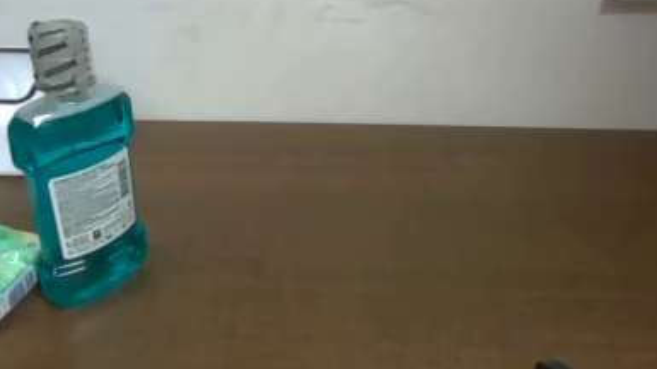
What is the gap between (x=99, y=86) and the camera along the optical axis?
31.9cm

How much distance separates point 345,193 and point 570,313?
200mm

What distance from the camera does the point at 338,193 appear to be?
50.1 centimetres

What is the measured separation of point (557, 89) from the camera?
642 mm

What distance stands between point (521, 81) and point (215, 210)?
1.223ft

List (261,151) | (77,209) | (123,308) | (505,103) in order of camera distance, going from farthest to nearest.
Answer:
(505,103) → (261,151) → (123,308) → (77,209)

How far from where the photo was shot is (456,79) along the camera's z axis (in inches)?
24.64

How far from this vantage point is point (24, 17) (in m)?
0.547

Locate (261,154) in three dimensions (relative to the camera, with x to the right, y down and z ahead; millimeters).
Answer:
(-68, -30, 557)

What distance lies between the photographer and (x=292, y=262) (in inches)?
15.99

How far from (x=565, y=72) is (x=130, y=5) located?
46.9 cm

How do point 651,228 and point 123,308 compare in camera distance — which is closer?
point 123,308

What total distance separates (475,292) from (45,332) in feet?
0.932

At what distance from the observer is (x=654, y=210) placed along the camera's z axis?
51.3 cm

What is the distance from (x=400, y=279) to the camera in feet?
1.314

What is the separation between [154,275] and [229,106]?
28.5 centimetres

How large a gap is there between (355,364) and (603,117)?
47.8 centimetres

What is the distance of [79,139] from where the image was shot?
11.85 inches

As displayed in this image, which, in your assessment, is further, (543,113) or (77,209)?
(543,113)

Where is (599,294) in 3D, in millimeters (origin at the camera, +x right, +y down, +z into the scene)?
(183, 75, 403)

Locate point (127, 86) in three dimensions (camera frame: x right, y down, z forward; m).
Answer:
(-0.225, -0.110, 0.596)

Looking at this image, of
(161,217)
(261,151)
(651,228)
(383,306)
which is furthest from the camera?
(261,151)

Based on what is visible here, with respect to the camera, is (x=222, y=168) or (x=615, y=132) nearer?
(x=222, y=168)
